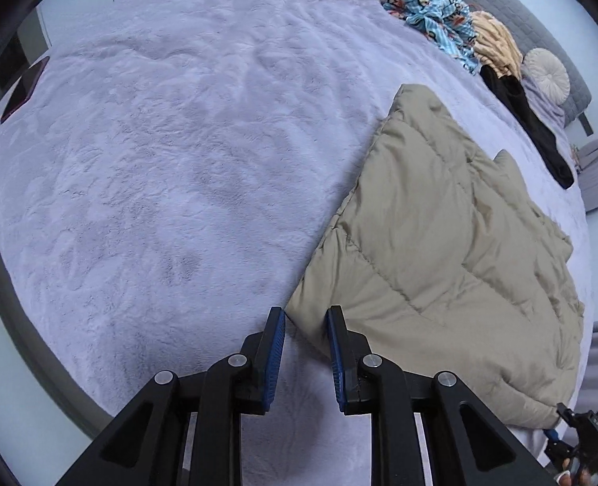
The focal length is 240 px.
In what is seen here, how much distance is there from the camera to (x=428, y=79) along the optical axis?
30.3cm

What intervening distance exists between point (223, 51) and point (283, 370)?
1.055 ft

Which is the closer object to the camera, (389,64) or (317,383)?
(317,383)

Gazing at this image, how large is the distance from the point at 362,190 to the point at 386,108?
0.167 m

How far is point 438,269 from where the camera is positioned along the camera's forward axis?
0.491 ft

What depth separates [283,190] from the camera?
168mm

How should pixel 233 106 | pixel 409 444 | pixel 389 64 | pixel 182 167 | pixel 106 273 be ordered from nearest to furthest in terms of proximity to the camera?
1. pixel 409 444
2. pixel 106 273
3. pixel 182 167
4. pixel 233 106
5. pixel 389 64

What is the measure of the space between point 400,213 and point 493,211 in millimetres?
133

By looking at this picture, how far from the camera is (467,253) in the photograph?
6.49 inches

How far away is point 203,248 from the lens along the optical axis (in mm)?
146

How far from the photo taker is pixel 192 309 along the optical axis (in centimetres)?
13.4

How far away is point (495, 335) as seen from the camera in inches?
5.71

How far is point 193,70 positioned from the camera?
0.189 meters

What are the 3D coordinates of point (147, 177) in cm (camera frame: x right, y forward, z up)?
(-10.8, 14.5, 4.7)

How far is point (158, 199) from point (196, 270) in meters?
0.056

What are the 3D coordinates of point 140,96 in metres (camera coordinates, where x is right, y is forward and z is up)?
(-0.148, 0.161, 0.137)

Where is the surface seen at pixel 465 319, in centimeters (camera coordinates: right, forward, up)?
(12.6, 14.7, -5.7)

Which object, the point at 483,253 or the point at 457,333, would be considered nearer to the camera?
the point at 457,333

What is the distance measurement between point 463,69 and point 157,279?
0.685 metres

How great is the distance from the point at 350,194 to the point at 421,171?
58 mm

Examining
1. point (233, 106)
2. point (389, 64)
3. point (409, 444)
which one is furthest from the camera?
point (389, 64)

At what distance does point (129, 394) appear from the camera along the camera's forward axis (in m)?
0.101

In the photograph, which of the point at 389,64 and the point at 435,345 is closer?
the point at 435,345
